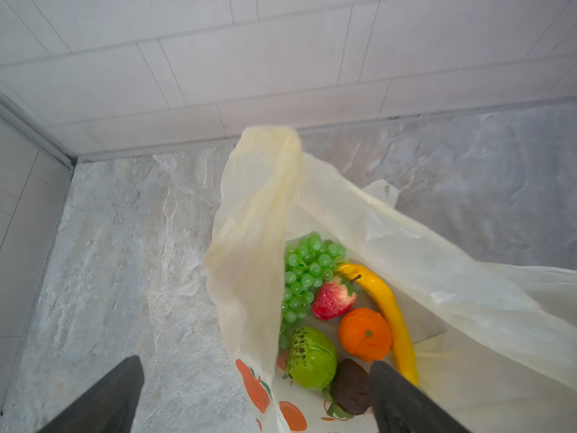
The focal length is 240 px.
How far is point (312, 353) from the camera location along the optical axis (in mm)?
310

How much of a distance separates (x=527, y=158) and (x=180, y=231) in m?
0.641

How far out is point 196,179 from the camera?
1.599 feet

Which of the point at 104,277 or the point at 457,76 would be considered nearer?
the point at 104,277

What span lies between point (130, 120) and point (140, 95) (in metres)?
0.071

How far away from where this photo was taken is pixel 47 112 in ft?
1.446

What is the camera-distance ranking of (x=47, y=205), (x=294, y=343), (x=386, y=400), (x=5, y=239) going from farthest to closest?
(x=47, y=205)
(x=5, y=239)
(x=294, y=343)
(x=386, y=400)

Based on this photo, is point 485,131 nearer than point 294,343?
No

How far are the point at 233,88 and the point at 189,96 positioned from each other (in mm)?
87

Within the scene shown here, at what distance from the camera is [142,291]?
399 mm

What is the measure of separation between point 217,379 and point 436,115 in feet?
1.994

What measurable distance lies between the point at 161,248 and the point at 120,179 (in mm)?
190

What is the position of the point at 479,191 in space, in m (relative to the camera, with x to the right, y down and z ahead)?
(0.327, -0.039, 0.470)

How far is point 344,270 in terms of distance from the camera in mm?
373

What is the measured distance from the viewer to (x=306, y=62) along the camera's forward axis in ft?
1.433

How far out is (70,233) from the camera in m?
0.443

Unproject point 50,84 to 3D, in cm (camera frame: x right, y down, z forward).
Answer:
(-43.3, -22.5, 39.9)

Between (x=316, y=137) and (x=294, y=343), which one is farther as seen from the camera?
(x=316, y=137)

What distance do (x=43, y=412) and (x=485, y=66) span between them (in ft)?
2.984

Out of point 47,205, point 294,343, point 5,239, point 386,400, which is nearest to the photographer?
point 386,400

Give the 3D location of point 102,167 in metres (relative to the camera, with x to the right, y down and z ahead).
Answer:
(-0.421, -0.104, 0.503)

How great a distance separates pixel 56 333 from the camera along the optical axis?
14.61 inches

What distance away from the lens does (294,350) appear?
323 millimetres
